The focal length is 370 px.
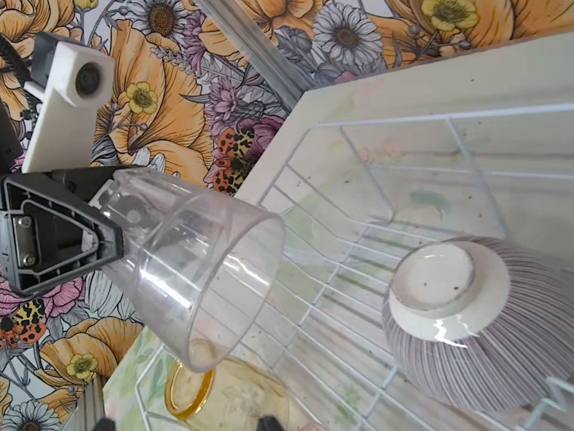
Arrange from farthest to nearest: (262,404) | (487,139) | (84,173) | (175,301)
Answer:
(487,139), (262,404), (84,173), (175,301)

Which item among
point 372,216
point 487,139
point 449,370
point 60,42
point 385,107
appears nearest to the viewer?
point 60,42

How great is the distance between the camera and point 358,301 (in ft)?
1.301

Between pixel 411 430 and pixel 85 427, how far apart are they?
1.965 ft

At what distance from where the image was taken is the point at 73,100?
0.663 ft

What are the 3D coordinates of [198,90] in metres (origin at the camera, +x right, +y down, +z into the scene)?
(-0.184, -0.238, 0.738)

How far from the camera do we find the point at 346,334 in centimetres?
38.6

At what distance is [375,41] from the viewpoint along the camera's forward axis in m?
0.631

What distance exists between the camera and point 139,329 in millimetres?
743

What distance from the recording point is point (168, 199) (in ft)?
0.560

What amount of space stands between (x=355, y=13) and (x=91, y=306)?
0.677 meters

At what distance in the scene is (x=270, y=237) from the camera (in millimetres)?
197

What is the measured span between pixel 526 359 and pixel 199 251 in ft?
0.641

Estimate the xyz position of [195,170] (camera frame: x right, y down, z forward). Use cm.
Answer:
(-19.7, -8.8, 76.1)

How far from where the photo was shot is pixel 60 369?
2.174 ft

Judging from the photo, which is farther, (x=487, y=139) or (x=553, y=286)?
(x=487, y=139)

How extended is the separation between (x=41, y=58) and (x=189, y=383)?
0.264 m

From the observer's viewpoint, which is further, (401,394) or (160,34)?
(160,34)

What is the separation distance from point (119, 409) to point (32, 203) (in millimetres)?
534

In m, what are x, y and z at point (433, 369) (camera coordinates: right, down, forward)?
(0.086, 0.090, 0.259)

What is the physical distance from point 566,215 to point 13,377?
2.780 feet

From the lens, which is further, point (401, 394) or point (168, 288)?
point (401, 394)

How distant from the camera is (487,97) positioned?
45.9cm
